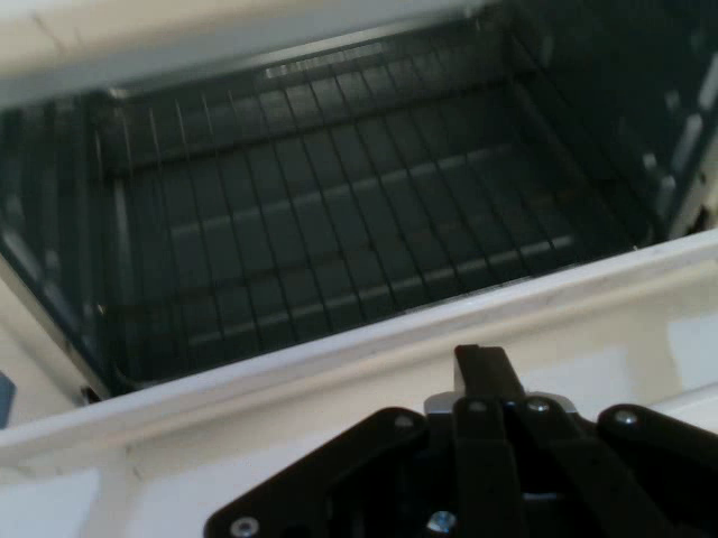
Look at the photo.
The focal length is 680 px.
<question>If I'm looking through this camera, how far away is the surface at column 158, row 373? Use inches.</question>
<answer>It's 17.7 in away.</answer>
<question>Guess how far the surface at column 389, row 448 is from the lens. Use inches.</question>
<answer>Roughly 4.9 in from the viewpoint.</answer>
<question>If you measured straight from the surface at column 389, row 448 to the surface at column 496, row 407 with a ruler, what would you get? Use inches.</question>
<answer>Looks like 1.0 in.</answer>
<question>I wonder if the surface at column 572, row 466 is further away from the camera than the surface at column 496, row 407.</question>
<answer>no</answer>
<question>Looking at this photo, what's the depth of the surface at column 680, row 251? Use inches.</question>
<answer>About 14.9 in from the camera.</answer>
<question>What's the range from the camera to the surface at column 560, row 189? Use inches.</question>
<answer>20.4 in.</answer>
<question>The surface at column 158, row 373 from the surface at column 470, row 485, distance? Use inches.</question>
<answer>That's roughly 14.9 in.</answer>
<question>Find the distance between the surface at column 572, row 466 and the surface at column 680, row 251. Use inches.</question>
<answer>12.1 in or so.</answer>
